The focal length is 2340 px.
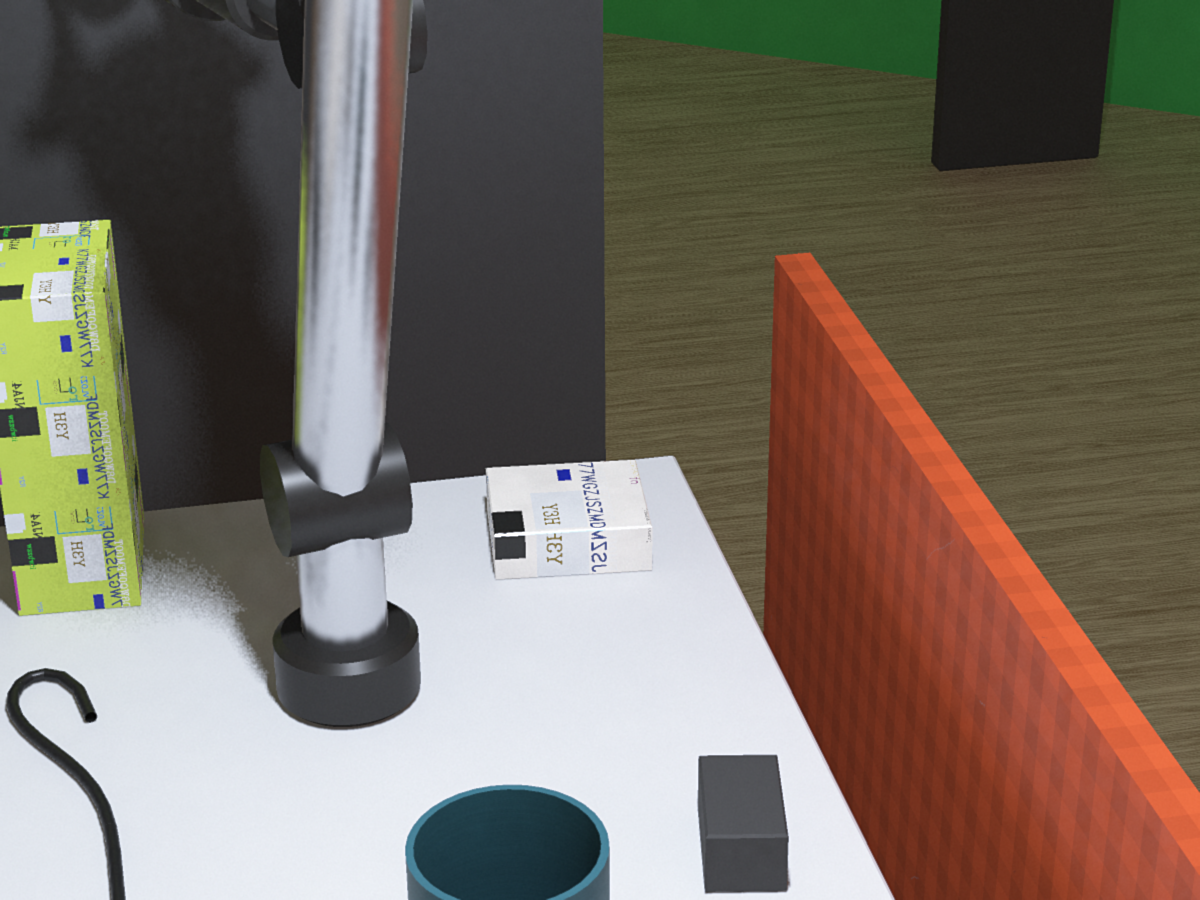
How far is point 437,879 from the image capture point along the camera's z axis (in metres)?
0.872

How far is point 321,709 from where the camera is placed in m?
1.073

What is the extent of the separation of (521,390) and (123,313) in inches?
10.38

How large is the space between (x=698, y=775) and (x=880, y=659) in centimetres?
18.1

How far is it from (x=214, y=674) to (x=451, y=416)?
1.481ft

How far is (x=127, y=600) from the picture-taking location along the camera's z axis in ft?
3.845

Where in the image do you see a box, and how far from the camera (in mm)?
(67, 422), 1121 mm

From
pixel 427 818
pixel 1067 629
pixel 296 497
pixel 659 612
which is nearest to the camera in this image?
pixel 427 818

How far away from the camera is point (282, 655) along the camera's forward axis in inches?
42.37

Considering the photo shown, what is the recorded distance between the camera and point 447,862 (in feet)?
2.865

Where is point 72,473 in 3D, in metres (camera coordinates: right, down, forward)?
(-0.256, 0.011, 1.134)

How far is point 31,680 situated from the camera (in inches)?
43.72

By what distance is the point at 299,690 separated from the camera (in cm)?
107.4

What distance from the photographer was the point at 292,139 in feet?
4.701

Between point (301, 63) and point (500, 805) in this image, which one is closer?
point (500, 805)

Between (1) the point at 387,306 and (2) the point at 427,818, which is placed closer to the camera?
(2) the point at 427,818

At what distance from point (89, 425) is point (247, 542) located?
136 mm

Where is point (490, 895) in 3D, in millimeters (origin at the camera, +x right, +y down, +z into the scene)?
(-42, 170, 892)
